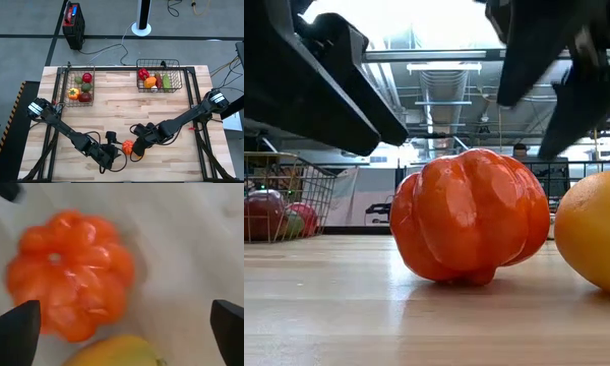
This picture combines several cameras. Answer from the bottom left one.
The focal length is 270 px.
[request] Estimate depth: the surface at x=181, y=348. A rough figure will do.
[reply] 19 centimeters, roughly.
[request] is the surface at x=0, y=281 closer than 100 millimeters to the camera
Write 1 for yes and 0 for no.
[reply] 0
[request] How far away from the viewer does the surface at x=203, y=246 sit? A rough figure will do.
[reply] It's roughly 19 centimeters from the lens.
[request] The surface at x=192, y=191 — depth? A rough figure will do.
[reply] Approximately 19 centimeters.
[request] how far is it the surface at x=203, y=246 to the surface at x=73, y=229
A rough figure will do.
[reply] Best guess: 9 centimeters.
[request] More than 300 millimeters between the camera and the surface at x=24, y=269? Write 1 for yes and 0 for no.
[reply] 0
